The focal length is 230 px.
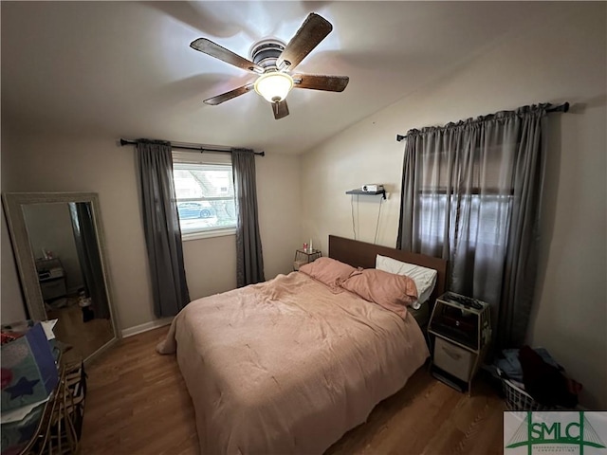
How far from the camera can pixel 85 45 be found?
51.1 inches

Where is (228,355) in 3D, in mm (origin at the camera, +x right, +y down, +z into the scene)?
(-479, 817, 1483)

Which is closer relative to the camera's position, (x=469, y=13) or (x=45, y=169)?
(x=469, y=13)

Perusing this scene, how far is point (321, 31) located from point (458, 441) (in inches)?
97.9

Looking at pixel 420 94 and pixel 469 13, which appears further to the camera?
pixel 420 94

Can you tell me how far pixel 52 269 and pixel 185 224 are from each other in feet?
4.17

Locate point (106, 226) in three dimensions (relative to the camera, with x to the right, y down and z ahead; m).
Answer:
(-2.09, -0.02, 2.48)

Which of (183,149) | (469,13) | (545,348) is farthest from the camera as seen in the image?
(183,149)

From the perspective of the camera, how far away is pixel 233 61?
3.94 ft

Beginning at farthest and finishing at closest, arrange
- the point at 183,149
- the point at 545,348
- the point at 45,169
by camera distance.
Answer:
the point at 183,149
the point at 45,169
the point at 545,348

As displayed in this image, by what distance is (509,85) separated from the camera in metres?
1.79

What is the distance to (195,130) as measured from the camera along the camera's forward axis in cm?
254

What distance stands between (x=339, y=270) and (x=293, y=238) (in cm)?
151

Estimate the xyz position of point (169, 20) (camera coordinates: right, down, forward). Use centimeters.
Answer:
(-71, -110, 124)

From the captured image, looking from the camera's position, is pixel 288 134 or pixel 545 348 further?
pixel 288 134

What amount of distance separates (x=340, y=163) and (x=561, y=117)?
6.60ft

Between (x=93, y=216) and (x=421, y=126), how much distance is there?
3.37 meters

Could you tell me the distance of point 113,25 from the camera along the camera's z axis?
3.99 feet

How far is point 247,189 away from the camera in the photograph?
10.7ft

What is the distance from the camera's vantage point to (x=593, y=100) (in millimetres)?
1485

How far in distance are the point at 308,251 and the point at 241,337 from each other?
211cm

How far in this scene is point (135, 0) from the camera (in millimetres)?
1115

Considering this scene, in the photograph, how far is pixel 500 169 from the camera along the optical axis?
1856mm
